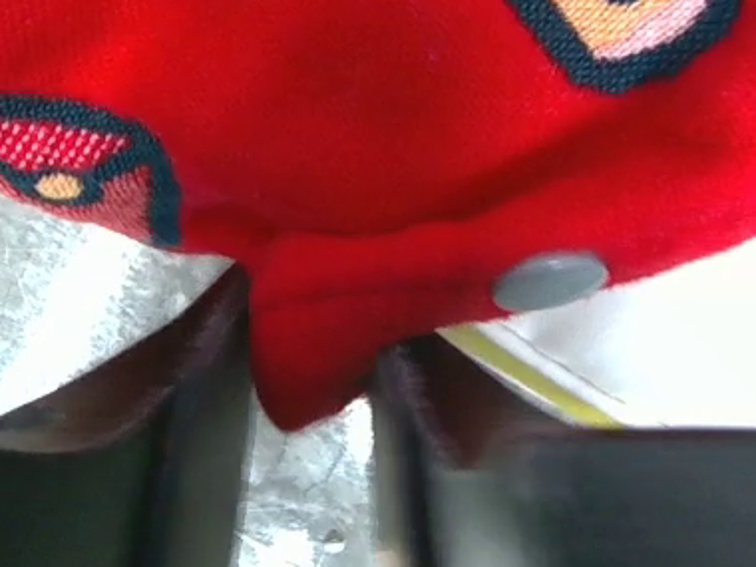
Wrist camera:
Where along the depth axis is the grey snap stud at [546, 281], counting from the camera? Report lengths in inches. I'd say 4.0 inches.
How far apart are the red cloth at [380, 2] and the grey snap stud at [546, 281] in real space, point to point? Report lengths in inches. The distance is about 1.7 inches.
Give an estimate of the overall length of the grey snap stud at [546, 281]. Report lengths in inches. I make the grey snap stud at [546, 281] about 0.6 inches.
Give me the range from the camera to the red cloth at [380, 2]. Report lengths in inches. Close to 3.9 inches.
